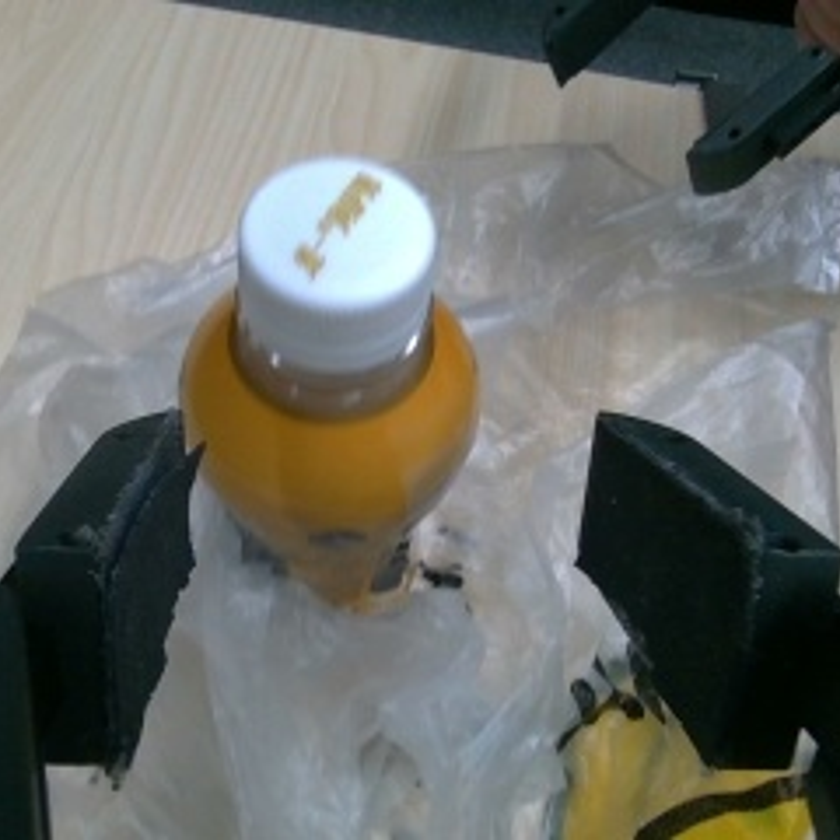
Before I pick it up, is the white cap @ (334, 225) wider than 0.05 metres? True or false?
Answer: False
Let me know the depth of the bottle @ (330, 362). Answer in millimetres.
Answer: 117 millimetres
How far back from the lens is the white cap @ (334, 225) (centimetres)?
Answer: 11.1 centimetres
